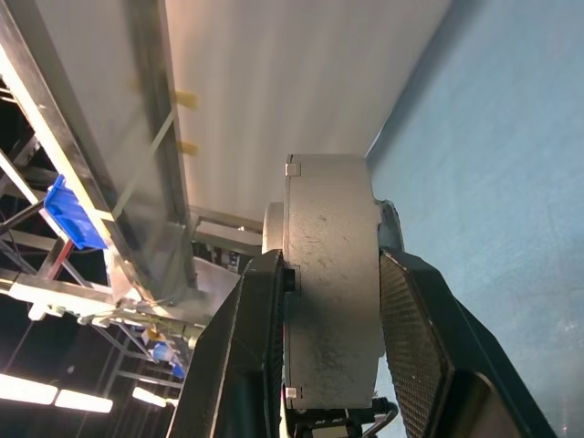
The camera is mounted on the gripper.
what's the real distance the housing at (330, 274) to the spot at (87, 193)
Use a full sentence.
The direct distance between the housing at (330, 274) and the spot at (87, 193) works out to 21.0 in.
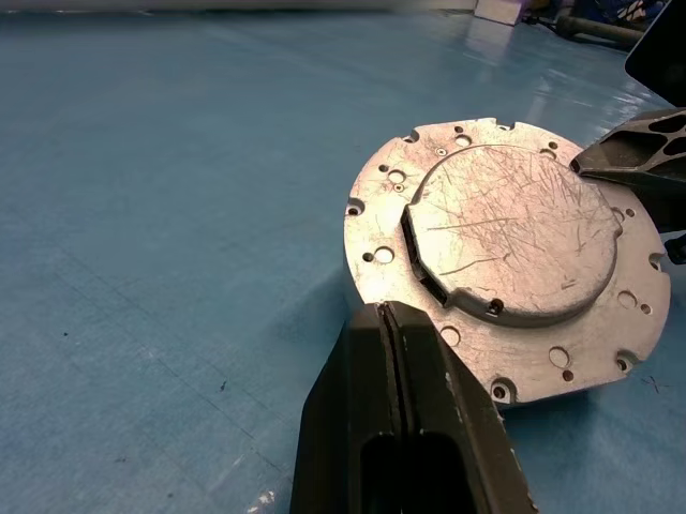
what's the real distance the spot at (632, 258) to the lid at (504, 230)
Use a full sentence.
The direct distance between the spot at (632, 258) and the lid at (504, 230) works out to 1.6 in.
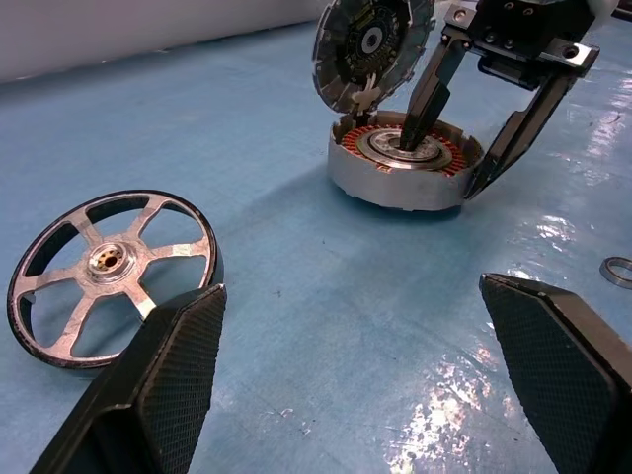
what's the real distance the motor housing at (405, 168) to the lid at (370, 47)
Use a full sentence.
The direct distance between the motor housing at (405, 168) and the lid at (370, 47) works out to 3.1 in.
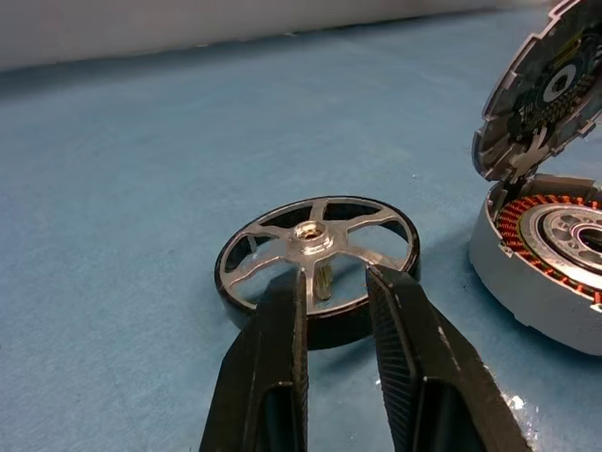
what's the real distance the spoked rotor at (318, 258) to the spot at (370, 257)
Use a full sentence.
The direct distance between the spoked rotor at (318, 258) and the spot at (370, 257) works out to 0.8 in.
